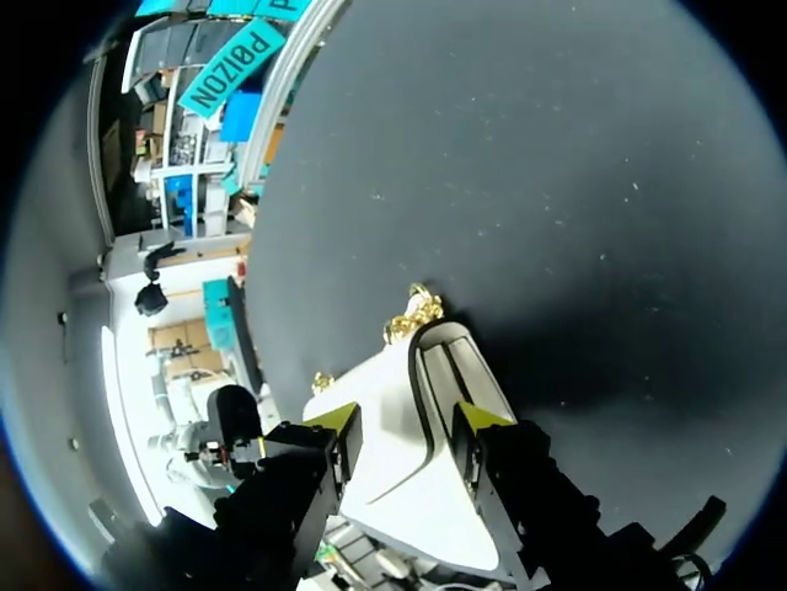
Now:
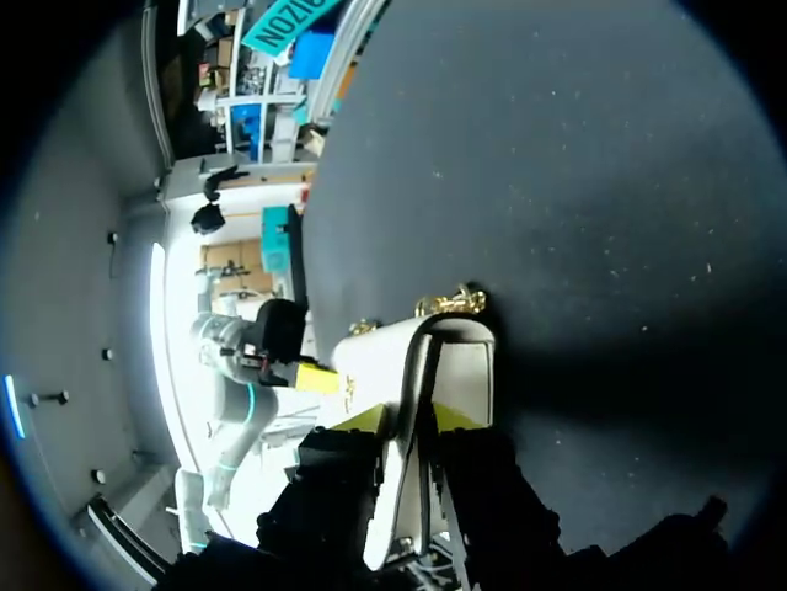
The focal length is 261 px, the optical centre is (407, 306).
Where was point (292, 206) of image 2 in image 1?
[230, 278]
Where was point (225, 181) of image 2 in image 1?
[163, 259]
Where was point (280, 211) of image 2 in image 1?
[220, 284]
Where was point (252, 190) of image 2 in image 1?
[190, 267]
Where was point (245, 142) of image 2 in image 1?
[179, 216]
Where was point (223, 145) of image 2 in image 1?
[158, 221]
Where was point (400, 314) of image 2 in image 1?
[360, 347]
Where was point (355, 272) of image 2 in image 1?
[306, 322]
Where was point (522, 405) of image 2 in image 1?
[508, 386]
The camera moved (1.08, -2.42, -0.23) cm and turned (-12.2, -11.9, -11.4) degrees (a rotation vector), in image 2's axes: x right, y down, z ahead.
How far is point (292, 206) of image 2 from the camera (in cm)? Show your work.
In image 1: (230, 278)
Lens distortion: too large to triangulate
Depth by eye ~ 136.4 cm
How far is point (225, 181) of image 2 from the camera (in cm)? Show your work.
In image 1: (163, 259)
Lens distortion: too large to triangulate
Depth by eye ~ 249.4 cm
